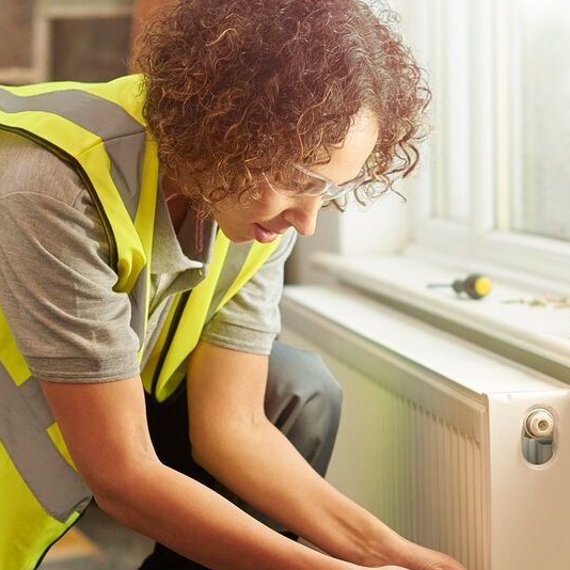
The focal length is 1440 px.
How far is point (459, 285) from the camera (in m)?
2.12
